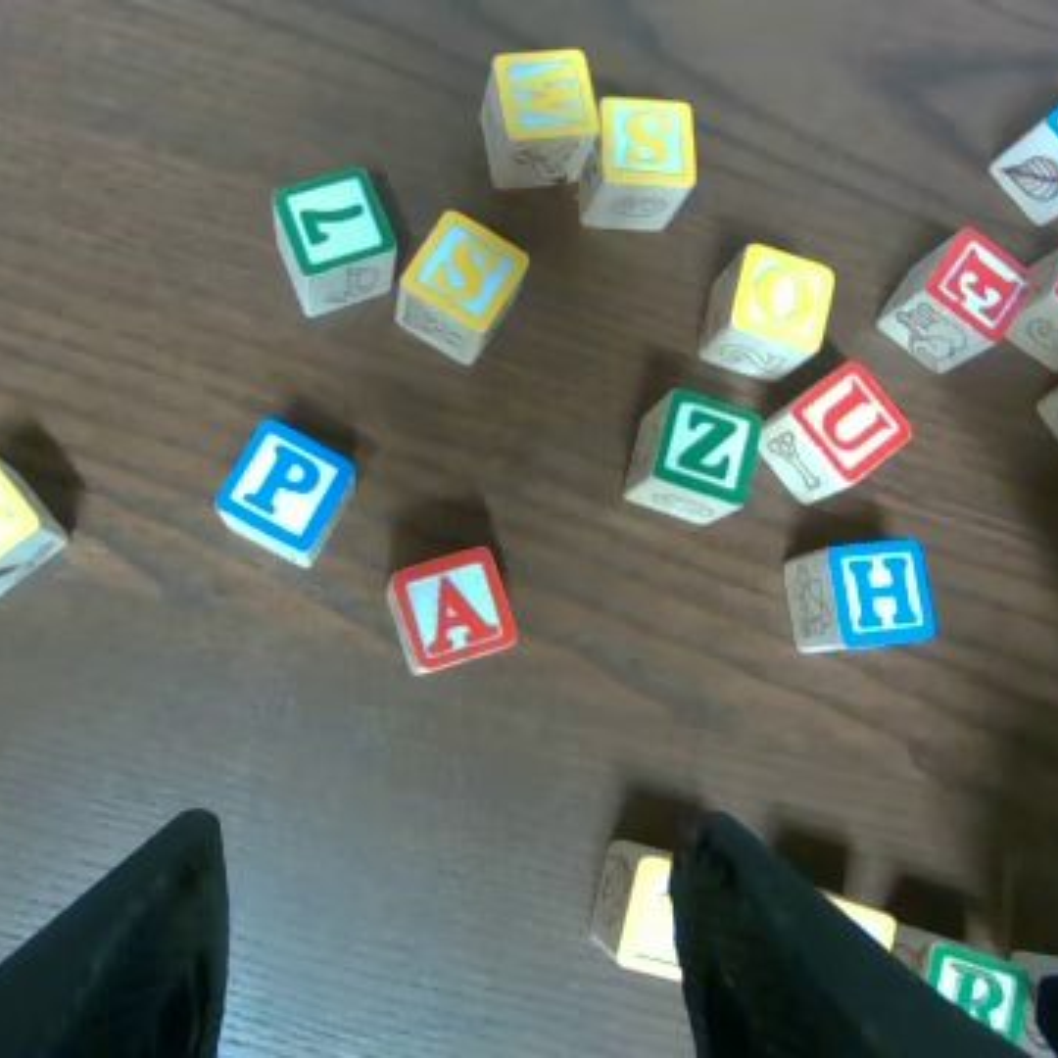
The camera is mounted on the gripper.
(1) If a laser pointer held at the yellow cube seen at (x=768, y=312) put its dot on the block seen at (x=468, y=268), in which direction across the image was it shining, right or left?
a: left
b: right
Solution: a
(2) If someone pokes the right side of the yellow cube seen at (x=768, y=312) from the camera's perspective, does it slide farther or closer with respect to the block seen at (x=468, y=268)?
a: farther
b: closer
Solution: b
